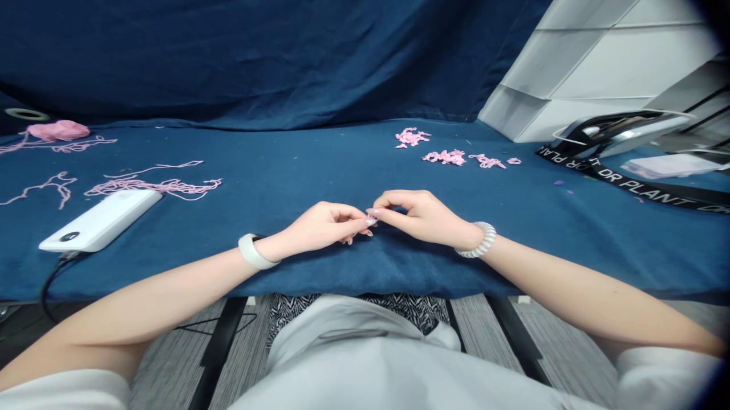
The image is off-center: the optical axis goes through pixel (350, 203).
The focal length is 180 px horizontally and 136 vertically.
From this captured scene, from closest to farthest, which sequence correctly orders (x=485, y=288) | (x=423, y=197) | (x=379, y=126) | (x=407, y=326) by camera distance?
(x=423, y=197), (x=485, y=288), (x=407, y=326), (x=379, y=126)

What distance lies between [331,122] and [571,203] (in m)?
0.639

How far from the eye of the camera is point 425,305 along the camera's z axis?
38.3 centimetres

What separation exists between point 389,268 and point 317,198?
0.200m

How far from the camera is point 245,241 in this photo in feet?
0.665

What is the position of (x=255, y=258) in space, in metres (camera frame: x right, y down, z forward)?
(-0.104, 0.079, 0.196)

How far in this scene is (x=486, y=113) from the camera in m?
0.583

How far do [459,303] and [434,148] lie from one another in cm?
92.6

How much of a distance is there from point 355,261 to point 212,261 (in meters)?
0.164

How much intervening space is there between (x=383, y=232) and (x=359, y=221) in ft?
0.242

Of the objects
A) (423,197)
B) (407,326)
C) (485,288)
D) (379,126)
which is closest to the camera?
(423,197)

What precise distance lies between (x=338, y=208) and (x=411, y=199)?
8.7cm

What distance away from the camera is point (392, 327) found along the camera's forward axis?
287 millimetres

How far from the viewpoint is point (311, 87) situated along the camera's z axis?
495 millimetres

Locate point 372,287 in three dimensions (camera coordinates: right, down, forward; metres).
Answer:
(0.027, 0.136, 0.221)

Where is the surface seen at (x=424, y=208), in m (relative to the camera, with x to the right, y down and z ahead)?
(0.079, 0.006, 0.192)

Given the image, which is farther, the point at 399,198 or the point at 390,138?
the point at 390,138

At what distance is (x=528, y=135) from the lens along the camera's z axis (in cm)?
46.6

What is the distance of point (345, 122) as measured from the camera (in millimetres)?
630

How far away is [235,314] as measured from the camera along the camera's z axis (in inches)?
12.44

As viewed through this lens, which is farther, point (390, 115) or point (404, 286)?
point (390, 115)

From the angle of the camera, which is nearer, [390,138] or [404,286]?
[404,286]

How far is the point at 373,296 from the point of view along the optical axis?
378 millimetres
